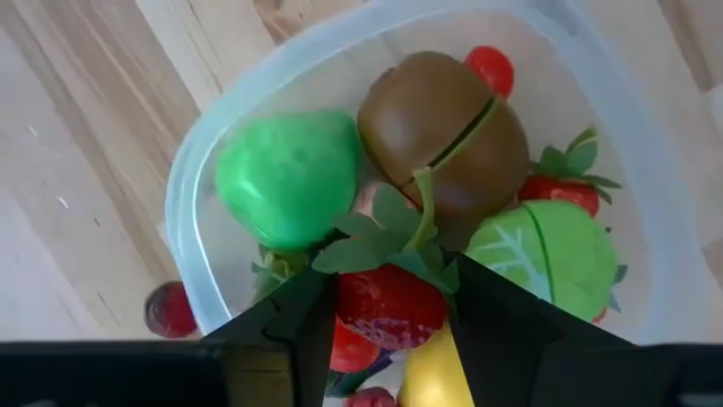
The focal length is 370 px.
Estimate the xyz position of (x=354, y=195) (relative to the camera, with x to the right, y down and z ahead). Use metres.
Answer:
(-0.004, -0.004, 0.132)

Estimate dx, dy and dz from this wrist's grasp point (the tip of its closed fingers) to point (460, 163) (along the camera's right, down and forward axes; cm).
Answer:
(2.1, -3.3, 1.0)

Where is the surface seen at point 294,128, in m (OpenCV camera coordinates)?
(-0.023, -0.025, 0.118)

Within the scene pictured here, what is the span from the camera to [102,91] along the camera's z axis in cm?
15.5

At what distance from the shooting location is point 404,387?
134mm

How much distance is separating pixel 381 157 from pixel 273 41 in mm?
79

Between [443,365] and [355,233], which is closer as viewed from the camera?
[355,233]

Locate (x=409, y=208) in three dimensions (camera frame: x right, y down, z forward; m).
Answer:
(0.013, 0.000, 0.108)

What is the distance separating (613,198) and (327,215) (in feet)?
0.473

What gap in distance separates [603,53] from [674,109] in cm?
4.6

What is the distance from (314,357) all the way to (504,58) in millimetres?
132

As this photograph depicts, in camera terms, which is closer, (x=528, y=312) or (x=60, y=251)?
(x=528, y=312)

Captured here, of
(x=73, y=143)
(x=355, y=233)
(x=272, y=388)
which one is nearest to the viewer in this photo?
(x=272, y=388)

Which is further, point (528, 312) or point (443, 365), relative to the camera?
point (443, 365)

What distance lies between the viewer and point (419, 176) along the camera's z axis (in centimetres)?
11.7

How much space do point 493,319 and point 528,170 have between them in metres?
0.076

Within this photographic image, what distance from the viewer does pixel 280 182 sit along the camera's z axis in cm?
11.5

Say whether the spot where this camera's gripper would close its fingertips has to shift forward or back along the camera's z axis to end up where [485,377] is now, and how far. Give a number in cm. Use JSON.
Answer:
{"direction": "back", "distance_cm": 3.1}

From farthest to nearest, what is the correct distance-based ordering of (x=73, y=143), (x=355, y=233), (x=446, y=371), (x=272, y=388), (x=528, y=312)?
1. (x=73, y=143)
2. (x=446, y=371)
3. (x=355, y=233)
4. (x=528, y=312)
5. (x=272, y=388)

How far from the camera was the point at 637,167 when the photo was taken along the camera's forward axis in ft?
0.584

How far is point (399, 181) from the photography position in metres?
0.128

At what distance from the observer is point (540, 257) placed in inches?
4.38

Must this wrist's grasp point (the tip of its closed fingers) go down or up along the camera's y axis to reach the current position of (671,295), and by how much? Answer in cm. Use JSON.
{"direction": "down", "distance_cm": 2.6}

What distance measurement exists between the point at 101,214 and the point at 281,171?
9.8cm

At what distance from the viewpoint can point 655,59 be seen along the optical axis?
0.176 m

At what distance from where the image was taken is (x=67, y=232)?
0.155 m

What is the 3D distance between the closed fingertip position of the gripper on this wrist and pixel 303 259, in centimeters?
3.9
